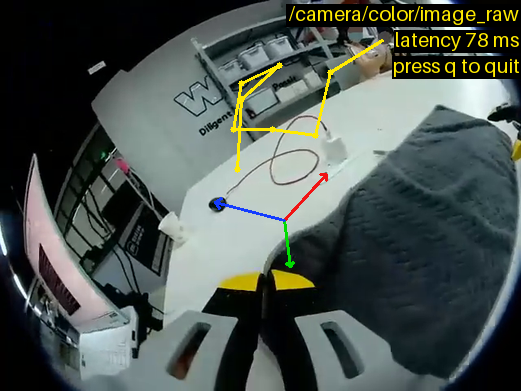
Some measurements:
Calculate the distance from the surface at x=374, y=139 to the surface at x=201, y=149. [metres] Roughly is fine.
2.30 m
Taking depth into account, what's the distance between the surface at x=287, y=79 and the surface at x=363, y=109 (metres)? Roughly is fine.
2.26 m
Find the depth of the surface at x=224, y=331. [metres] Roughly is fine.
0.05 m
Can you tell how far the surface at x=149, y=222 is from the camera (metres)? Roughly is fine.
1.95 m
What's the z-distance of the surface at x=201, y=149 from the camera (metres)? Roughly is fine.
2.27 m
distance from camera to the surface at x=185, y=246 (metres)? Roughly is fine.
0.45 m
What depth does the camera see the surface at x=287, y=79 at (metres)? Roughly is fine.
2.25 m
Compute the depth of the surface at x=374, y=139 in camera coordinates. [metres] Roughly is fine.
0.36 m
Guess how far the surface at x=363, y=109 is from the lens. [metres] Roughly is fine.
0.53 m
